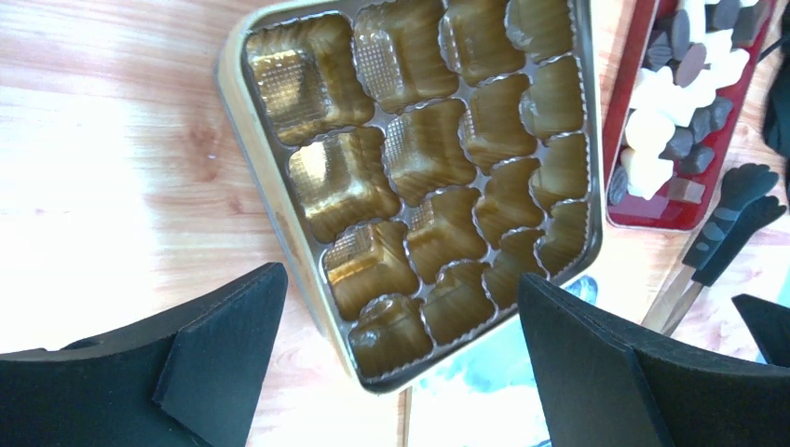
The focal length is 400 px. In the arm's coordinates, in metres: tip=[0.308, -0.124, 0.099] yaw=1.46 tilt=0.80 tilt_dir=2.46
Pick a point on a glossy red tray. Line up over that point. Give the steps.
Glossy red tray: pixel (660, 213)
Where the gripper would land: (325, 228)
Error right in the image: about 0.329 m
Error up in the image: about -0.018 m (measured parallel to the ground, though from here the point appears above the landing spot)
Image right, in the arm's axes = (cos(yaw), sin(yaw)) = (cos(1.46), sin(1.46)) = (0.111, 0.994)
Image up, in the arm's axes = (-sin(yaw), cos(yaw)) = (-0.994, 0.111)
Move = error right * image right + error up * image up = 0.329 * (0.111, 0.994) + (-0.018) * (-0.994, 0.111) = (0.054, 0.325) m
Target = tip + move = (0.308, -0.124) + (0.054, 0.325) = (0.362, 0.201) m
Distance to move = sqrt(0.054^2 + 0.325^2) = 0.329 m
Lined up to begin with (within 0.02 m)? 0.329 >= 0.02, so no
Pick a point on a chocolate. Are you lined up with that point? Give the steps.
Chocolate: pixel (695, 163)
Where the gripper would land: (325, 228)
Error right in the image: about 0.342 m
Error up in the image: about 0.031 m
Image right, in the arm's axes = (cos(yaw), sin(yaw)) = (cos(1.46), sin(1.46)) = (0.111, 0.994)
Image up, in the arm's axes = (-sin(yaw), cos(yaw)) = (-0.994, 0.111)
Move = error right * image right + error up * image up = 0.342 * (0.111, 0.994) + 0.031 * (-0.994, 0.111) = (0.007, 0.343) m
Target = tip + move = (0.308, -0.124) + (0.007, 0.343) = (0.315, 0.219) m
Distance to move = sqrt(0.007^2 + 0.343^2) = 0.343 m
Lined up (within 0.02 m)? 0.343 >= 0.02, so no
